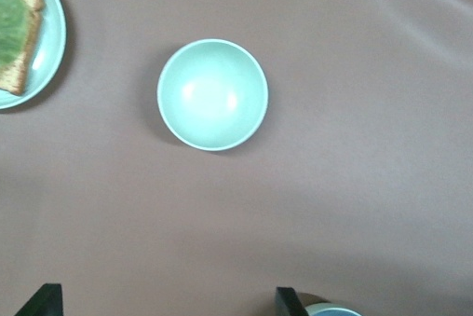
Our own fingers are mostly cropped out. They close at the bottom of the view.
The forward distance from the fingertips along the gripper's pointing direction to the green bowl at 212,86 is 334 mm.
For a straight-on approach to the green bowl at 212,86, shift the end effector 38 mm to the right and 146 mm up.
